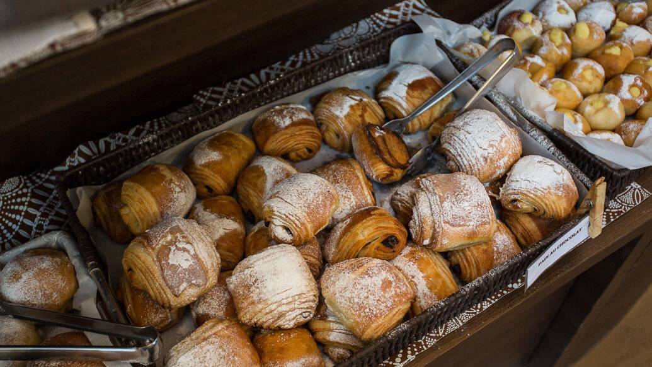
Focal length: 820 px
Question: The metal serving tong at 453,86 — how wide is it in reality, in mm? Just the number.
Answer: 35

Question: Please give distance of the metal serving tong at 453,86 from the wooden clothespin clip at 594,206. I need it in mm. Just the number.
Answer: 219

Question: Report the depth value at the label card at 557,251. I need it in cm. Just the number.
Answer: 79.4

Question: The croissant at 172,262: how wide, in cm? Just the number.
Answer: 8.7

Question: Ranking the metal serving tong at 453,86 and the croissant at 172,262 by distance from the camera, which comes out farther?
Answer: metal serving tong

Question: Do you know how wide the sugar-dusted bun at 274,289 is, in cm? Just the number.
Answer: 8.2

